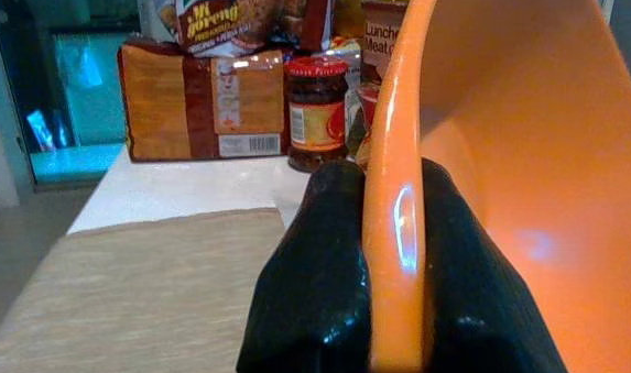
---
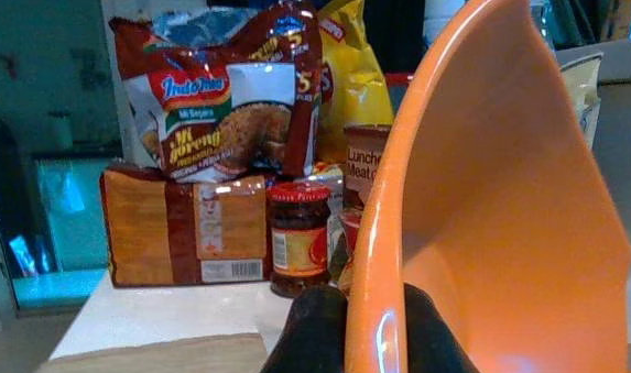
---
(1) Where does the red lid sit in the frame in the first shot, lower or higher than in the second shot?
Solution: Higher.
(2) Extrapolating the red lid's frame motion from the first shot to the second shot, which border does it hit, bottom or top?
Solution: Bottom.
